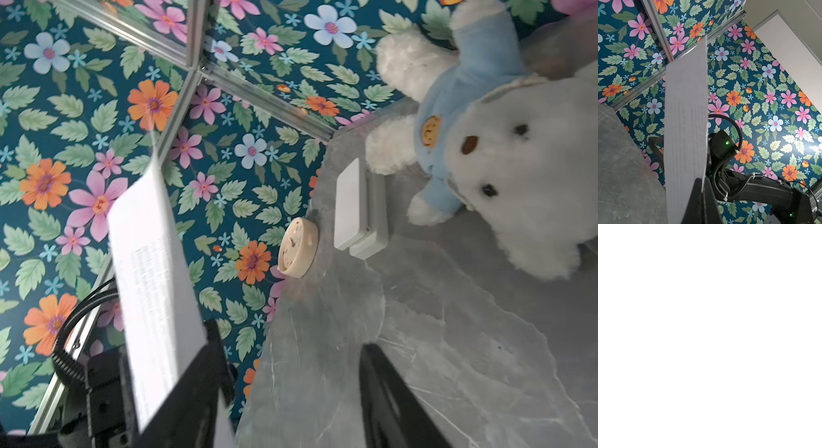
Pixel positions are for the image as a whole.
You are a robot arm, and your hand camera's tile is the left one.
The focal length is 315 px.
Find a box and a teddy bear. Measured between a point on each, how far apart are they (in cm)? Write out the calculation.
Box: pixel (351, 204), depth ~ 49.9 cm
Teddy bear: pixel (537, 162), depth ~ 21.3 cm
Gap in the image plane ~ 7.4 cm
Depth gap = 49.9 - 21.3 = 28.6 cm
Distance = sqrt(gap in the image plane**2 + depth gap**2) = sqrt(7.4**2 + 28.6**2) = 29.5 cm
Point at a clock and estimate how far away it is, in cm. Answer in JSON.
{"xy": [296, 247], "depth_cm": 68.7}
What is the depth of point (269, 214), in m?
0.851
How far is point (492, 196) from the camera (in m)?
0.251
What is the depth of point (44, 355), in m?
0.672
